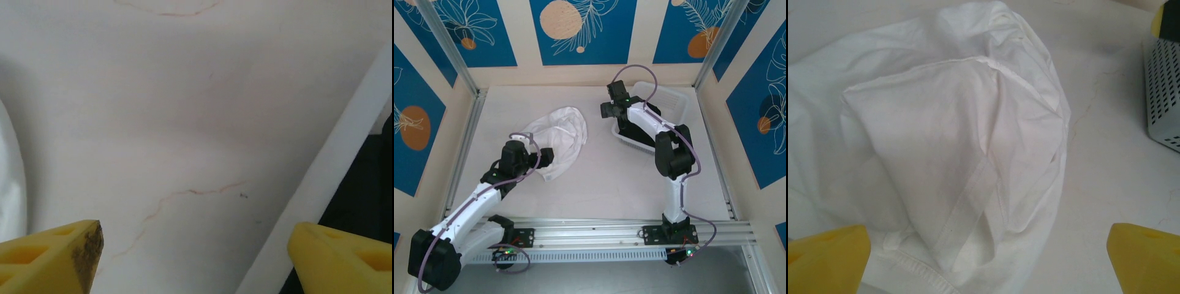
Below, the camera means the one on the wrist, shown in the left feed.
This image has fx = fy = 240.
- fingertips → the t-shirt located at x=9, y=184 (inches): 7.3
